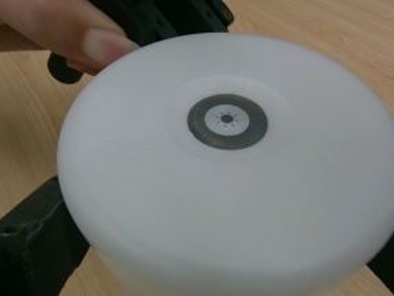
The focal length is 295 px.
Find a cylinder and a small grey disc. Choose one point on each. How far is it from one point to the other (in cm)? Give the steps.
Cylinder: at (231, 204), depth ≈ 5.1 cm
Small grey disc: at (227, 121), depth ≈ 6.4 cm
Gap across the image ≈ 1.6 cm
Depth gap = 6.4 - 5.1 = 1.3 cm
Distance = √(gap across the image² + depth gap²) = √(1.6² + 1.3²) = 2.1 cm
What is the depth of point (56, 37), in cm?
11.0
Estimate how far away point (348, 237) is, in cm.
4.8
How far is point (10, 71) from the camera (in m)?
0.296
